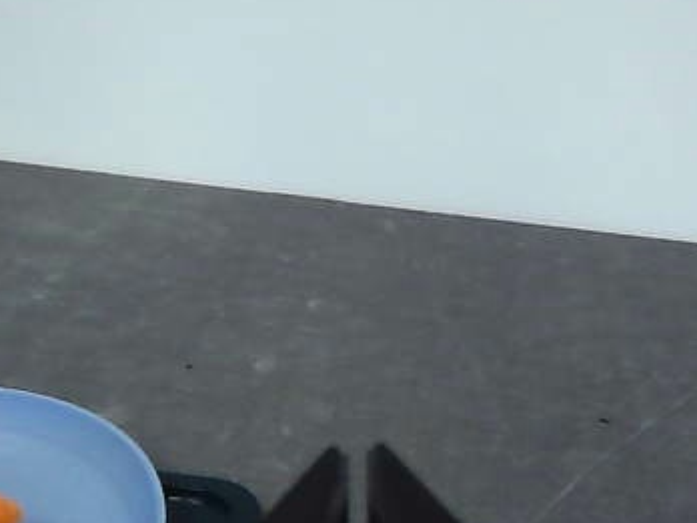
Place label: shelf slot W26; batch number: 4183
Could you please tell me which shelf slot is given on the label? W26
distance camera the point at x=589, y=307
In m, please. 0.62 m
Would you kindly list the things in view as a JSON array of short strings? ["blue plate", "orange object", "black object", "grey surface", "pale wall", "dark gripper fingers"]
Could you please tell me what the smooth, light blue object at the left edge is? A plate
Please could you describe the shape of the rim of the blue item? Its visible rim is curved, as if part of a circle.
